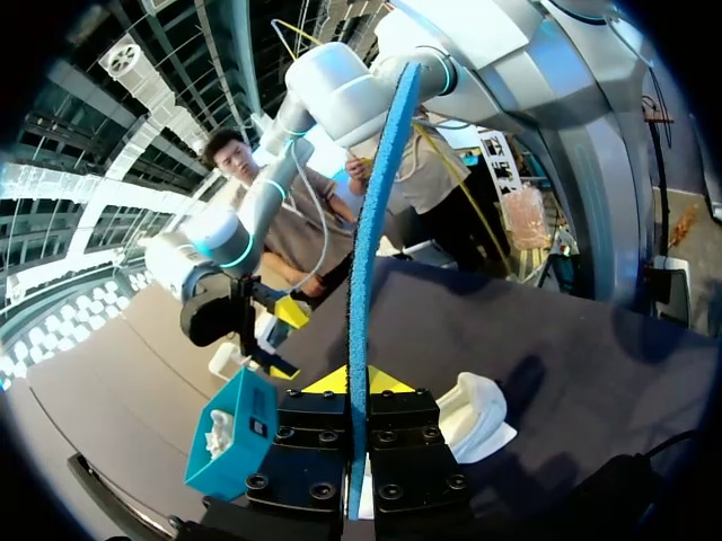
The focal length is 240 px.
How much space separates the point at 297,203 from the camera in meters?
1.041

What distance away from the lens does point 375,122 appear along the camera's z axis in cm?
31.0

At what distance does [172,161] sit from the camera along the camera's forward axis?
412.1cm

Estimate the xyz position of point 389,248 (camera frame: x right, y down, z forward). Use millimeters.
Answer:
(241, -216, 1862)

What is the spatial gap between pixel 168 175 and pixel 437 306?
22.686 feet

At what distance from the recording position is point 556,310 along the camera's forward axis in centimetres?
28.8

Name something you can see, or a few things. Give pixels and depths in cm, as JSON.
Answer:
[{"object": "insole", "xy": [363, 249], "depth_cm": 7.5}]

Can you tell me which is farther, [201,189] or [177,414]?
[201,189]

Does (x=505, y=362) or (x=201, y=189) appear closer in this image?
(x=505, y=362)

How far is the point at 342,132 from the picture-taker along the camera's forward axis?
318mm

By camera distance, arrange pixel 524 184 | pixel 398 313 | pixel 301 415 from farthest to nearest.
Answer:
pixel 524 184 > pixel 398 313 > pixel 301 415

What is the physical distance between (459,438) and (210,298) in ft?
1.108

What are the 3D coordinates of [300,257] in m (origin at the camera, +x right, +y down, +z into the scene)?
(-0.281, -0.088, 1.123)

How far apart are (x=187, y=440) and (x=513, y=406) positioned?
235.1 cm

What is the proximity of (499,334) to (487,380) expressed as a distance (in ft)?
0.559

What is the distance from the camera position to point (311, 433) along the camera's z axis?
67 mm

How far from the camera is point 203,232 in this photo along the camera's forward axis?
1.264 ft

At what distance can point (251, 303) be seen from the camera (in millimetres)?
295
